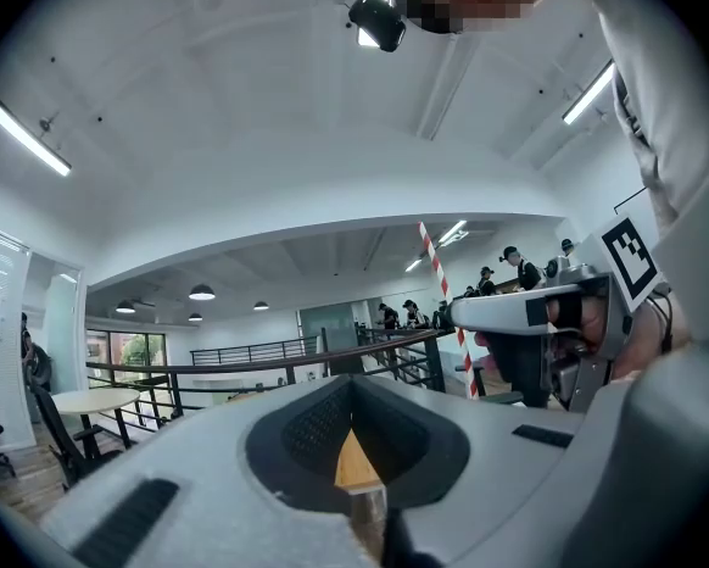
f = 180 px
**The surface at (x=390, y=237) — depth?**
Approx. 5.324 m

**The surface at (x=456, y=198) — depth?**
Approx. 1.912 m

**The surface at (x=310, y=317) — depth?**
Approx. 7.504 m

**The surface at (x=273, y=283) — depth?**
Approx. 7.173 m

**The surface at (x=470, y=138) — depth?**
Approx. 2.247 m

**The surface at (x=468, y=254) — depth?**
Approx. 5.497 m

